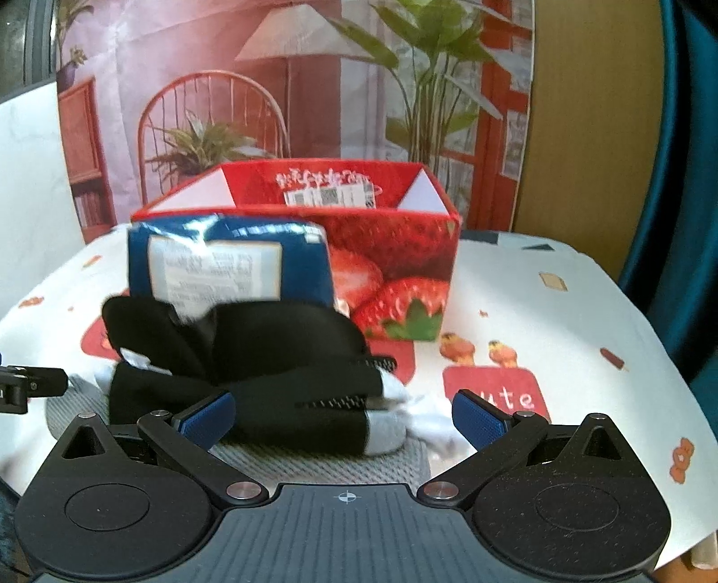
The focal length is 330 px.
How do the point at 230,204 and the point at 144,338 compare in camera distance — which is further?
the point at 230,204

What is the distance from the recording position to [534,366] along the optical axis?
286mm

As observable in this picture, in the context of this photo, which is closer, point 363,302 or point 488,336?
point 363,302

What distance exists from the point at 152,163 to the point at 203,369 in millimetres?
735

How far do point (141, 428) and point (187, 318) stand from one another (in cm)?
14.2

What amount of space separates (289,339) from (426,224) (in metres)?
0.138

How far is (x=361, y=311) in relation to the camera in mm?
304

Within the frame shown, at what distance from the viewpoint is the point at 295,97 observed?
57.8cm

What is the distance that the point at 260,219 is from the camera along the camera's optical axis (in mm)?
198

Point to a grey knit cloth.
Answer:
(323, 462)

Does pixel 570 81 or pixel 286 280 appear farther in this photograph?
pixel 570 81

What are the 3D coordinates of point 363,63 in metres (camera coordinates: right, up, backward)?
(0.038, 0.488, -0.522)

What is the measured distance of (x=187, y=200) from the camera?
0.363 meters

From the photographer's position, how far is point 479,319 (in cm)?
34.8

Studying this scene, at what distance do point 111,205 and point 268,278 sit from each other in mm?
880

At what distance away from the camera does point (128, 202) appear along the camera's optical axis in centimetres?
74.8

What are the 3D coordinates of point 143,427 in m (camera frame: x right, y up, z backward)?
(-0.055, -0.031, -0.075)

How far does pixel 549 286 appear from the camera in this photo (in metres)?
0.408

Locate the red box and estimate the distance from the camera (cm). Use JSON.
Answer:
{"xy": [395, 268], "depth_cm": 27.4}
